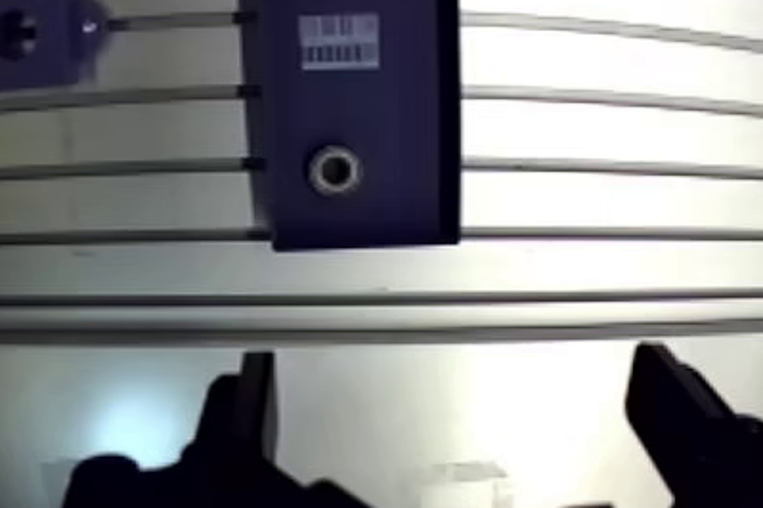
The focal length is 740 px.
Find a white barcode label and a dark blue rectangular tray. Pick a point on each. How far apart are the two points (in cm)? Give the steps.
White barcode label: pixel (341, 41), depth ≈ 45.9 cm
Dark blue rectangular tray: pixel (381, 127), depth ≈ 48.0 cm
Difference in the image plane ≈ 6.0 cm
Depth difference = 48.0 - 45.9 = 2.1 cm
Distance = √(difference in the image plane² + depth difference²) = √(6.0² + 2.1²) = 6.4 cm
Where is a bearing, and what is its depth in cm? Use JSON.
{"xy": [335, 169], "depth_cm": 48.8}
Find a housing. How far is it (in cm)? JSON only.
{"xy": [44, 58], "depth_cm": 44.1}
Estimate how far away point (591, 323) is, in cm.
54.0
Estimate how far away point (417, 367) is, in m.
0.540
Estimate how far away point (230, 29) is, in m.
0.461
